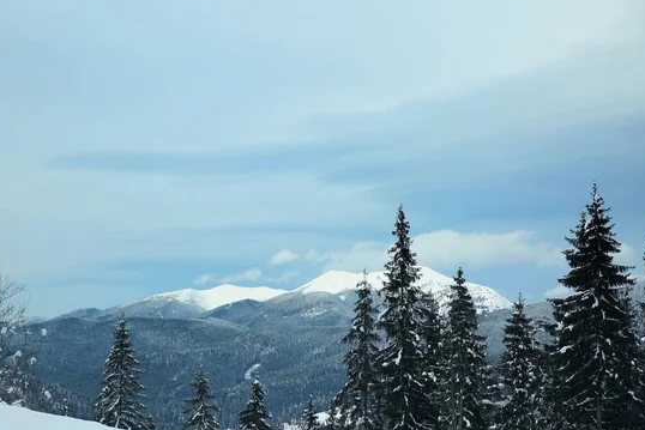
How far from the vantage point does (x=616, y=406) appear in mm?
25982

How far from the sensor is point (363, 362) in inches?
1335

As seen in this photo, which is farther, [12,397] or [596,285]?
[12,397]

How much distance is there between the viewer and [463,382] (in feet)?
105

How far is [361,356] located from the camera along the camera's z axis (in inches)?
1342

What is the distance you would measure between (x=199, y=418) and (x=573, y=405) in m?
31.7

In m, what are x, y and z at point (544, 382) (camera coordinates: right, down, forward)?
(14.68, 11.10, 35.03)

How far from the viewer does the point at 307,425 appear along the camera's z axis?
196 feet

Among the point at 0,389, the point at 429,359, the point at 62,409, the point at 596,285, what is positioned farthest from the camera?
the point at 62,409

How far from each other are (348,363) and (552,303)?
1340 cm

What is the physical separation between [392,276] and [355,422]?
10689mm

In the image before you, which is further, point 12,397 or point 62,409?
point 62,409

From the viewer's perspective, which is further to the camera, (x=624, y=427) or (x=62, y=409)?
(x=62, y=409)

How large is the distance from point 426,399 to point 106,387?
27.2 meters

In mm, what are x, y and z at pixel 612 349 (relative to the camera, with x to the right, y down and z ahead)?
(13295, 6181, 24447)

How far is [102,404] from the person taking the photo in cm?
4316

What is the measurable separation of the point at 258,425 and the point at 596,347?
102 ft

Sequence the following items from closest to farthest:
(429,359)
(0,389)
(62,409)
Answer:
(0,389) → (429,359) → (62,409)

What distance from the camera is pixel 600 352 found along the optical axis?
80.6 feet

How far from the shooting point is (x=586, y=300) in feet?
83.3

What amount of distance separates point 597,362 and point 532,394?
12.0 meters

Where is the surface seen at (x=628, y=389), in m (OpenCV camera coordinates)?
(14.76, 8.45, 25.66)

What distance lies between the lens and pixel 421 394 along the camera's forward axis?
104ft
